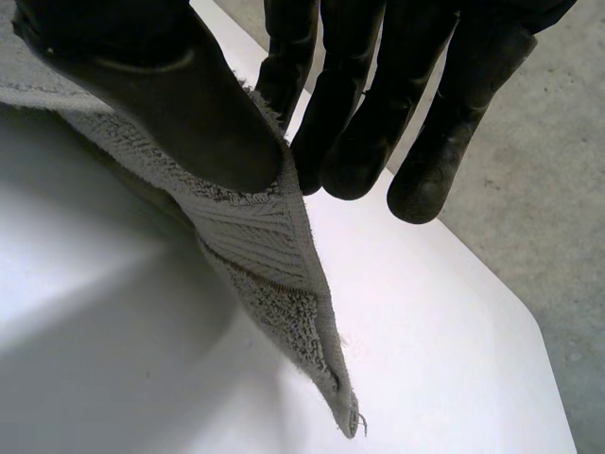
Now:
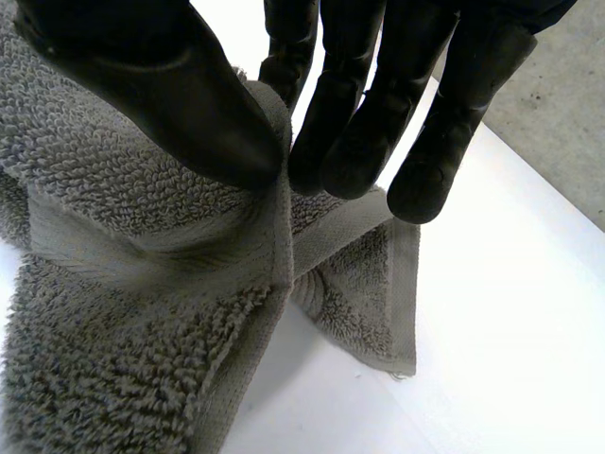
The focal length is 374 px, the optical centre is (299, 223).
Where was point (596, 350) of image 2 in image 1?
[439, 315]
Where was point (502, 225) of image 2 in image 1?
[369, 220]
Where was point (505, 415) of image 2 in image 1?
[371, 368]
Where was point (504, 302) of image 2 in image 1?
[370, 280]
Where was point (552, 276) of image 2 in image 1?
[408, 260]
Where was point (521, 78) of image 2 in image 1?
hidden
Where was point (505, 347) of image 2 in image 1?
[371, 316]
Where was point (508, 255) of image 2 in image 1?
[373, 244]
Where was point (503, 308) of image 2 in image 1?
[370, 286]
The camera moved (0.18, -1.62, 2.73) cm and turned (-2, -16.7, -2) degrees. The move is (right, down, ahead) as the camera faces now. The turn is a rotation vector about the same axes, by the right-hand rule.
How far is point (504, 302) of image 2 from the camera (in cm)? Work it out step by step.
Same point in image 1: (370, 280)
Lens distortion: small
With the camera's turn undone = (370, 280) rotated by (2, 16.7, 2) degrees = (490, 277)
Shift in y = 277 - 302 = -25 px
Pixels from centre = 277 - 223 = 54 px
Depth = (focal length * move down - pixels from centre * move ahead) / shift = (374 * (-1.62) - 54 * 2.73) / (-25) = (-605.88 - 147.42) / (-25) = -753.3 / (-25) = 30.1 cm
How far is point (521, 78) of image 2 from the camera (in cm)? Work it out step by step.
Same point in image 1: hidden, so can't triangulate
Depth by eye: about 57.0 cm
